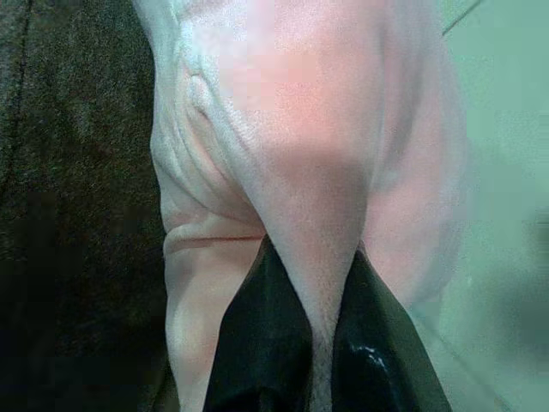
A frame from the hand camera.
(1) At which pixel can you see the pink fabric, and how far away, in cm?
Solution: x=300, y=129, 7.1 cm
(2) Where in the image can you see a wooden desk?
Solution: No wooden desk in view, so I can't say.
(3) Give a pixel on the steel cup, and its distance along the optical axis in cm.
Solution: I can't spot any steel cup.
